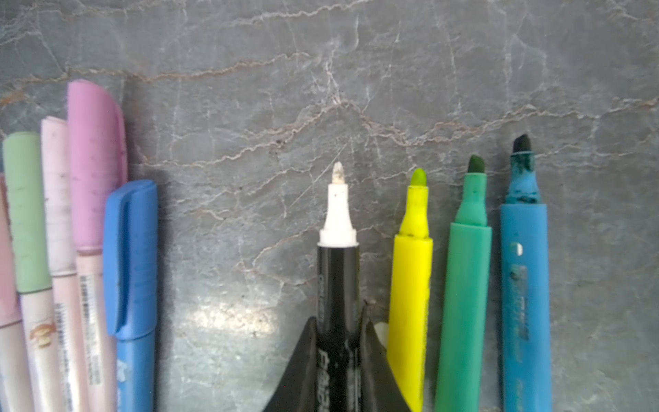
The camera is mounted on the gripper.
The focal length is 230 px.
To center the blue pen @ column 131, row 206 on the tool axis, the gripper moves 7.7 cm to the left and 4.5 cm up.
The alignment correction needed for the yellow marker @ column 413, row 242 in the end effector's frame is 3.0 cm to the right and 3.3 cm up.
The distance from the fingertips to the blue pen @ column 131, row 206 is 9.0 cm.
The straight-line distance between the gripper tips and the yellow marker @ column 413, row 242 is 4.6 cm.
